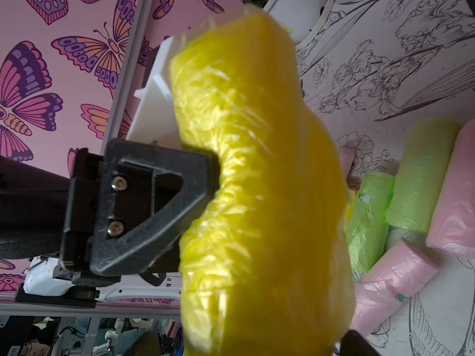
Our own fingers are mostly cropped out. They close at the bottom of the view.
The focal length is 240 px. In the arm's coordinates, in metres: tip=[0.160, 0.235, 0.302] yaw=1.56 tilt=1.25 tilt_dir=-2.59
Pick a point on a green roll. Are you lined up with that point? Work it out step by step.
Green roll: at (419, 179)
Going straight down, the gripper lands at: (249, 345)
Error right in the image ≈ -0.008 m, ignoring height (the point only appears right of the landing spot because of the viewpoint)
Error up in the image ≈ 0.167 m
Image right, in the arm's axes = (cos(yaw), sin(yaw)) = (cos(1.56), sin(1.56)) = (0.011, 1.000)
Image up, in the arm's axes = (-sin(yaw), cos(yaw)) = (-1.000, 0.011)
Move = error right × image right + error up × image up = -0.008 × (0.011, 1.000) + 0.167 × (-1.000, 0.011) = (-0.167, -0.006) m
Target = tip + move = (0.160, 0.235) + (-0.167, -0.006) = (-0.007, 0.229) m
Length of the move = √((-0.167)² + (-0.006)²) = 0.167 m
Lined up (within 0.02 m)? 0.167 ≥ 0.02, so no
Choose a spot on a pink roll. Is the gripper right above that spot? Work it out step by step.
Pink roll: at (473, 196)
Going straight down, the gripper lands at: (249, 345)
Error right in the image ≈ 0.033 m
Error up in the image ≈ 0.126 m
Image right, in the arm's axes = (cos(yaw), sin(yaw)) = (cos(1.56), sin(1.56)) = (0.011, 1.000)
Image up, in the arm's axes = (-sin(yaw), cos(yaw)) = (-1.000, 0.011)
Move = error right × image right + error up × image up = 0.033 × (0.011, 1.000) + 0.126 × (-1.000, 0.011) = (-0.126, 0.034) m
Target = tip + move = (0.160, 0.235) + (-0.126, 0.034) = (0.034, 0.269) m
Length of the move = √((-0.126)² + 0.034²) = 0.131 m
Lined up (within 0.02 m)? 0.131 ≥ 0.02, so no
